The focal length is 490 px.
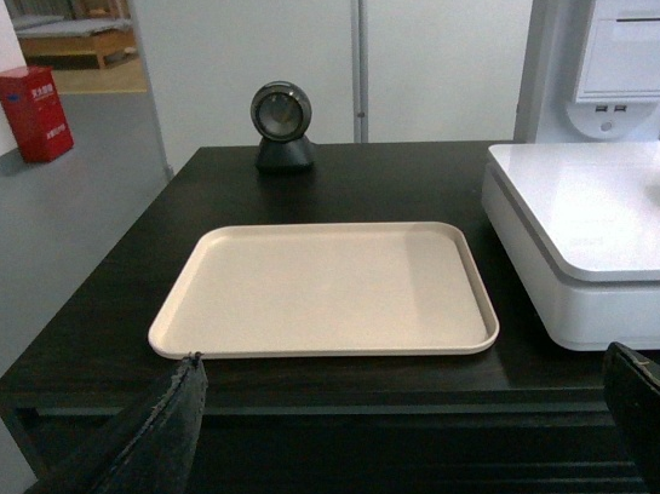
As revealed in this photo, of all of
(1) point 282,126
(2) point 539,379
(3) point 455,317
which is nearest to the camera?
(2) point 539,379

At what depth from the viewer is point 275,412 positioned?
384mm

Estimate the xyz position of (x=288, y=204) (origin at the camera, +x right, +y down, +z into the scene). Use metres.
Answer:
(-0.056, -0.059, 0.675)

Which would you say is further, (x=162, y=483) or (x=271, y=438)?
(x=271, y=438)

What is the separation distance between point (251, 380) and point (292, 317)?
0.080 metres

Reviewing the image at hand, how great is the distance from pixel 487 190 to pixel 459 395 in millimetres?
288

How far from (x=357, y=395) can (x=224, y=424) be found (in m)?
0.110

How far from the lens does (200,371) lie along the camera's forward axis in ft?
0.339

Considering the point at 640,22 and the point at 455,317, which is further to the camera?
the point at 640,22

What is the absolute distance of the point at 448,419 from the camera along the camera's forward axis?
37.8cm

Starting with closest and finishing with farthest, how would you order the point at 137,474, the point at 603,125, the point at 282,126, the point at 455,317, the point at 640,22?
1. the point at 137,474
2. the point at 455,317
3. the point at 640,22
4. the point at 603,125
5. the point at 282,126

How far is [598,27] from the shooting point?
0.542m

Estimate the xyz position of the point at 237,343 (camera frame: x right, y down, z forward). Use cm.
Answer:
(-8.0, 8.4, 43.0)

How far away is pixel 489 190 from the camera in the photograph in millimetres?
562

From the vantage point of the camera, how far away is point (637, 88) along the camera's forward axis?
57.4cm

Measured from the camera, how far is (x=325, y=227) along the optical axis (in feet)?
1.934

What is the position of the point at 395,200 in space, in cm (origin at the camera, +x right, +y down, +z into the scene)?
(9.0, -6.4, 66.8)

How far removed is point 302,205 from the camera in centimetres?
66.9

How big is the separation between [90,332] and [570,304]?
0.417m

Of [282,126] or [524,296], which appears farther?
[282,126]

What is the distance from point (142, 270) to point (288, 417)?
26.1 centimetres

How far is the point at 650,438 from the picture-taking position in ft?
0.271

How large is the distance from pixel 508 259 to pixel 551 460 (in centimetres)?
20.9
